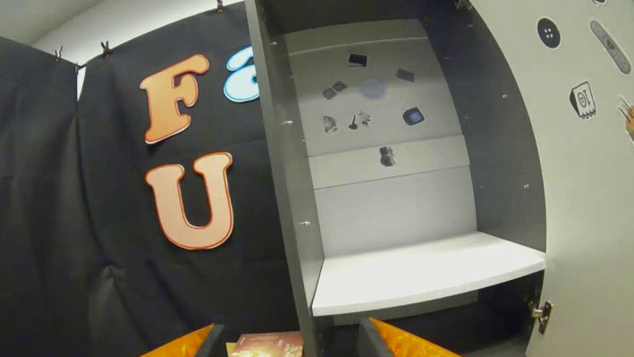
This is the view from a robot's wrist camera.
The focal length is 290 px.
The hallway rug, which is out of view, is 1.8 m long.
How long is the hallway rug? The hallway rug is 1.8 m long.
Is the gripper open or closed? The gripper is open, with a gap between its two fingers.
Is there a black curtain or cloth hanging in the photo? Yes, a black cloth hangs on the left side.
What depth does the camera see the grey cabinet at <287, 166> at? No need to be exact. 34 cm.
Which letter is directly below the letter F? The letter U is below the F.
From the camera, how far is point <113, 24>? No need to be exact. 102 cm.
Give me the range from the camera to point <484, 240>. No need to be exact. 47 cm.
